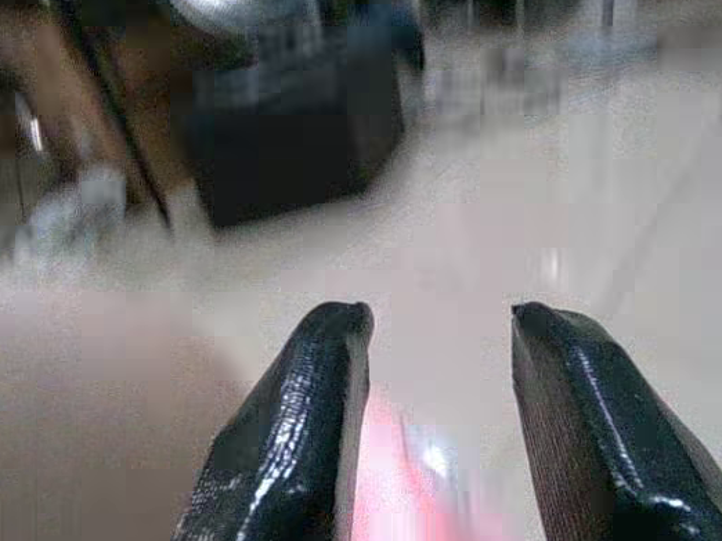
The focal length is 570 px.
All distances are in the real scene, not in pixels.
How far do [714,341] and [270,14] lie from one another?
1.021 meters

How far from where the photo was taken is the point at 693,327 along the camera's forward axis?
2.744ft

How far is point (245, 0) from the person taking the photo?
114.0 cm

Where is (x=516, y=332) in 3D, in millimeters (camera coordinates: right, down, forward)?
(28, 11, 101)

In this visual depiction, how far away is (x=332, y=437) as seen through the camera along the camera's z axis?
0.209 feet

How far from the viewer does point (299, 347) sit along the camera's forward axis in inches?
3.05

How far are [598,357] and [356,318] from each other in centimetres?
3.7

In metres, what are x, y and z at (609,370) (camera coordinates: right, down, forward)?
(0.031, 0.012, 0.068)

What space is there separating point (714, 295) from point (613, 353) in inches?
37.87

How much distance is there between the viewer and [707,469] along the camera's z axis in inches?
2.27

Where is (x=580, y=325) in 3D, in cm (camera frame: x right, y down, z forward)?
(3.2, 0.8, 8.0)

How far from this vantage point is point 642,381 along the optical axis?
6.9 centimetres

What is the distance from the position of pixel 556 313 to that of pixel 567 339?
13 millimetres

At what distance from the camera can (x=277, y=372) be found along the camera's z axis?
74mm

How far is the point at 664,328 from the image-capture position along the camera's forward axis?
842 millimetres

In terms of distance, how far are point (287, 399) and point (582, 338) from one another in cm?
4.0

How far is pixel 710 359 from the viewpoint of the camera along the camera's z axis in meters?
0.798
